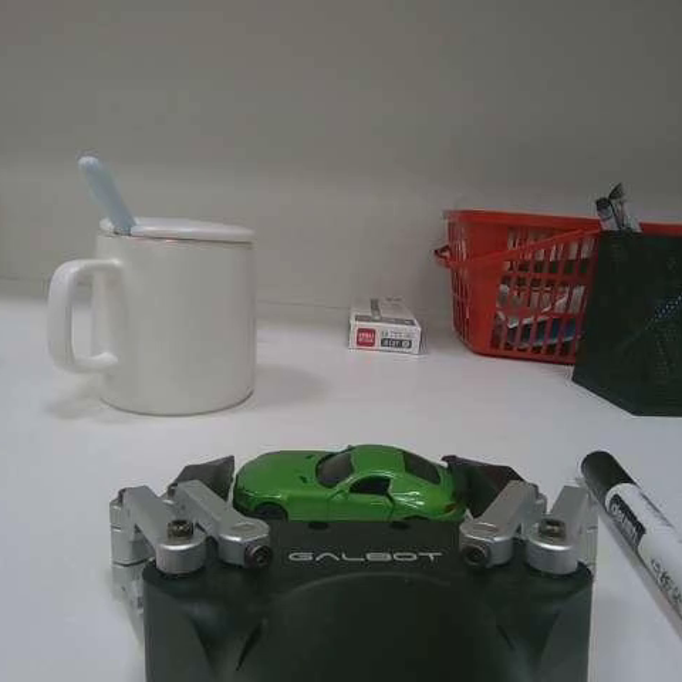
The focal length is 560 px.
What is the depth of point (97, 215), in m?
0.64
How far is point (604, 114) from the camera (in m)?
0.55
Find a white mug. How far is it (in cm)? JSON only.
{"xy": [175, 283], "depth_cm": 26.7}
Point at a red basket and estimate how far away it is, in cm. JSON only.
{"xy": [522, 266], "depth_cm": 42.2}
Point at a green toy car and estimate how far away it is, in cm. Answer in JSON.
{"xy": [361, 482], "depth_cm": 18.4}
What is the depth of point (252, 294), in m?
0.31
